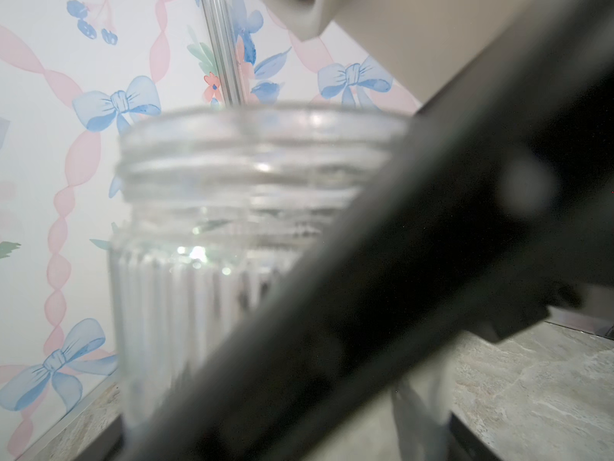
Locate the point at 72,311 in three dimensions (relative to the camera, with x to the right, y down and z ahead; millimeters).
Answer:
(-379, 122, 384)

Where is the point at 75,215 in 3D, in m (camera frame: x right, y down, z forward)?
(-0.359, -0.022, 0.372)

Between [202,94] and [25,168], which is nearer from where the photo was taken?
[25,168]

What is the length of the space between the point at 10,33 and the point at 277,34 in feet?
1.328

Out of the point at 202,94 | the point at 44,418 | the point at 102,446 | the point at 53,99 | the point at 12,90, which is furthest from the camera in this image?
the point at 202,94

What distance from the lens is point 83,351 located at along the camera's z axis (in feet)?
1.324

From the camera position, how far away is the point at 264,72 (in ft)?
1.879

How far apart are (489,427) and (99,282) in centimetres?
60.2

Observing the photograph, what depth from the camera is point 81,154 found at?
36.8 centimetres

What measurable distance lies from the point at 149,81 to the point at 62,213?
0.823ft

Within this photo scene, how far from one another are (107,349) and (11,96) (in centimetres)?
38.5

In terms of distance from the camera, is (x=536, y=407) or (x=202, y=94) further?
(x=202, y=94)

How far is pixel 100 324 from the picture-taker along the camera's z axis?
16.59 inches

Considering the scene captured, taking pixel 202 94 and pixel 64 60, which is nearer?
pixel 64 60

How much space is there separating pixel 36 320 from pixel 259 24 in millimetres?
628

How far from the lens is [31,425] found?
0.355 meters

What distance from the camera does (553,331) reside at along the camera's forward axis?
16.84 inches

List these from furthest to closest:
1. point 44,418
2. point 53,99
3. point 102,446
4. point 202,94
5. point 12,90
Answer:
1. point 202,94
2. point 44,418
3. point 53,99
4. point 12,90
5. point 102,446

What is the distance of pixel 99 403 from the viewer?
0.397 m

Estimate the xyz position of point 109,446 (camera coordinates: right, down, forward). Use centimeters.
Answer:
(-5.0, 5.1, 6.0)

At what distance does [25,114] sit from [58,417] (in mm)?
435

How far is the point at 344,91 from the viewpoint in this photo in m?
0.508

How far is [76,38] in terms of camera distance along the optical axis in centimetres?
34.6
